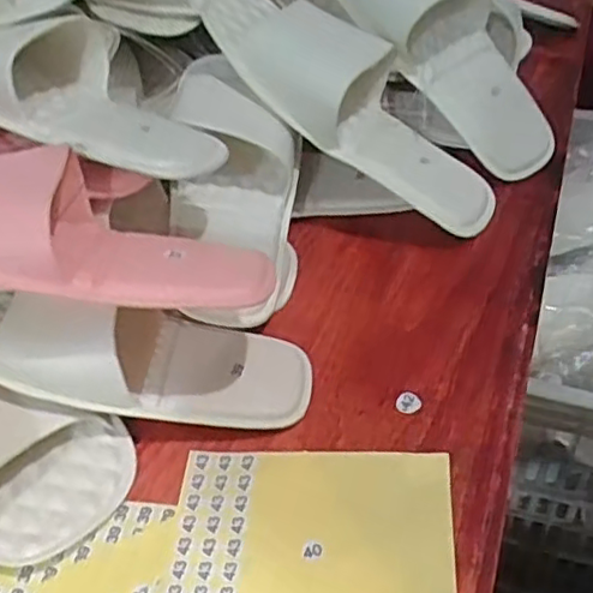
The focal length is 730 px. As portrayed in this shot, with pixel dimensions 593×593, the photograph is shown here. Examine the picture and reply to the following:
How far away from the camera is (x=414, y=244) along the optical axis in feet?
1.838

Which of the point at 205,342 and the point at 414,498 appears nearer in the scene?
the point at 414,498

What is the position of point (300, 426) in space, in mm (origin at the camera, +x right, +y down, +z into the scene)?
(3, 81, 452)

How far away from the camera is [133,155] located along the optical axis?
1.504 feet

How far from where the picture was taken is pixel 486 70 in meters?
0.634

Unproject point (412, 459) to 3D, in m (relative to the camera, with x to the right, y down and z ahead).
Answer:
(0.069, 0.096, 0.424)

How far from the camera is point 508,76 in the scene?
665 millimetres

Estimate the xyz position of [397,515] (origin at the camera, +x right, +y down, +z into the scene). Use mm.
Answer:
(56, 122, 397)

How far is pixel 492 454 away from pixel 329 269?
201mm

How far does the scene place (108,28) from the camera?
1.982 feet

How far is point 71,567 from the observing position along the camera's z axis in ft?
1.314

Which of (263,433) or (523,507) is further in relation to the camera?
(523,507)

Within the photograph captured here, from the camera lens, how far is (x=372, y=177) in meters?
0.567

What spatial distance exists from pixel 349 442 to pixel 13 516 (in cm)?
19.9

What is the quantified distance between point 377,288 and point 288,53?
0.202 m

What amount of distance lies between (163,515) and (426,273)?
260mm

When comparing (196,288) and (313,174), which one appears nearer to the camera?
(196,288)

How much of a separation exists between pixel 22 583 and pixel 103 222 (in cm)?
22.0

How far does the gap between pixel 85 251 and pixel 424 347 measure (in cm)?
22.7

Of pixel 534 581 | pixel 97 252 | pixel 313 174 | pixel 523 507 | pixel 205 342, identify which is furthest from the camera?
pixel 534 581

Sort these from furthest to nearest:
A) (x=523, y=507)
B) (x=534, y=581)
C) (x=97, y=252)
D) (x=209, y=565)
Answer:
1. (x=534, y=581)
2. (x=523, y=507)
3. (x=97, y=252)
4. (x=209, y=565)

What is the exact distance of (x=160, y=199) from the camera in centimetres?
55.6

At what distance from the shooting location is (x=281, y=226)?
562 millimetres
